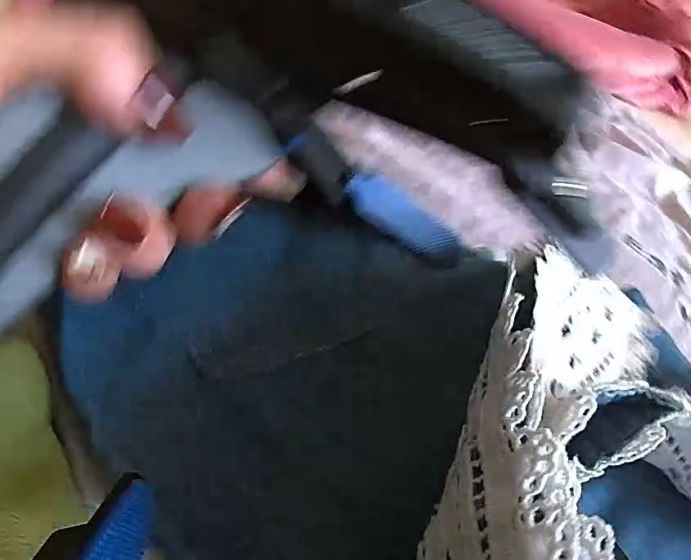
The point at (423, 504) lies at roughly 148 millimeters from the camera.
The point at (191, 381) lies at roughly 173 millimeters from the camera.
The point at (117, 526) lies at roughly 88 millimeters from the camera.
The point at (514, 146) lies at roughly 108 millimeters from the camera.
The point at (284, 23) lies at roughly 94 millimeters from the camera.
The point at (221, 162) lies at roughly 124 millimeters from the camera.
